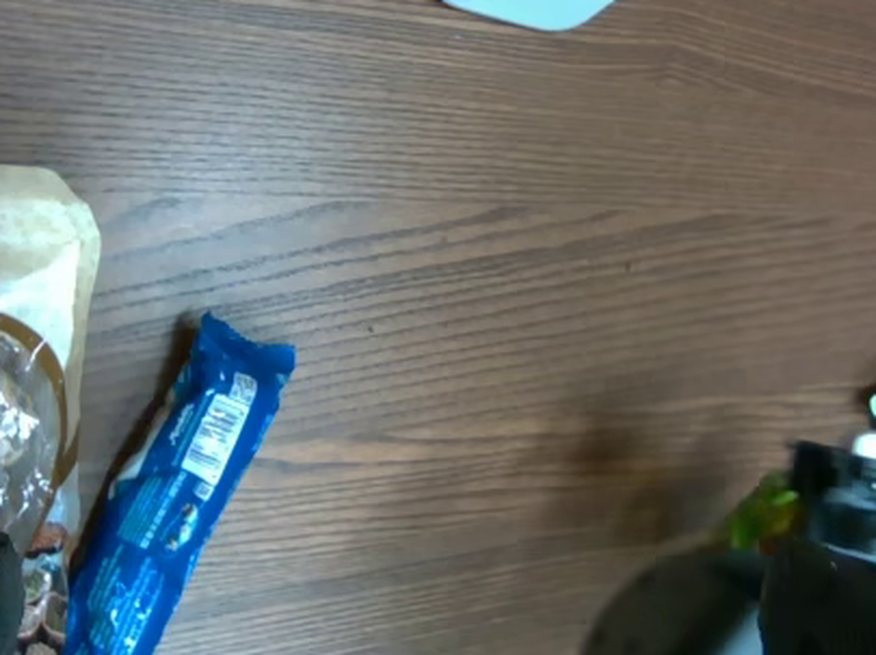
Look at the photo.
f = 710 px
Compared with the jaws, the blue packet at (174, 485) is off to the left.
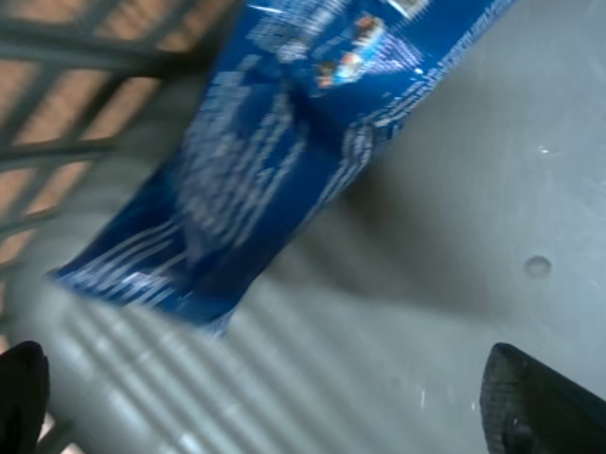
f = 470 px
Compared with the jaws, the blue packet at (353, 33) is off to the right.
